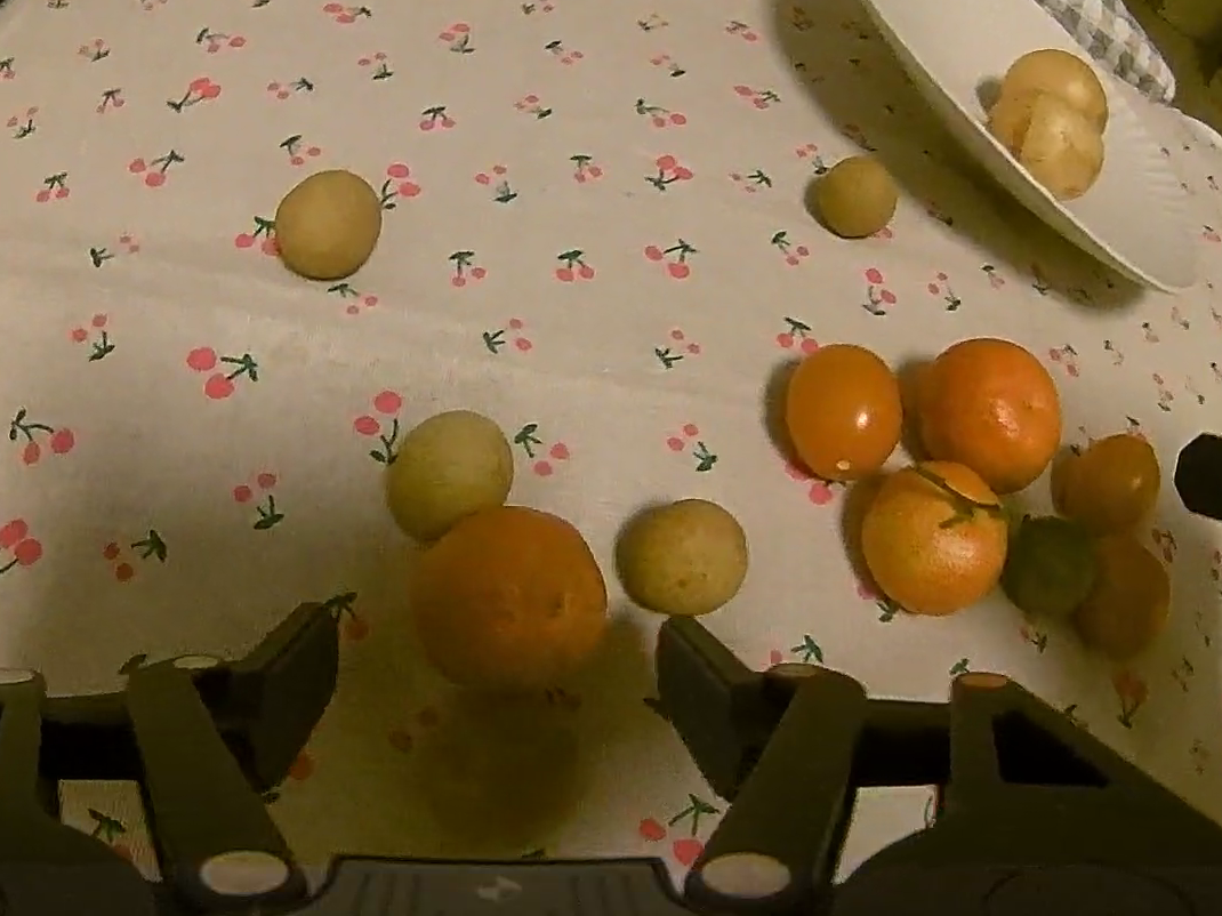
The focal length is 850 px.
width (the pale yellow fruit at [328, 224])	2.6cm.
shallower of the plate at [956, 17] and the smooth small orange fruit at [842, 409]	The smooth small orange fruit.
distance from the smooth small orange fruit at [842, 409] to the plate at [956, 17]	26.6cm.
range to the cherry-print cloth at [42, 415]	18.5cm.
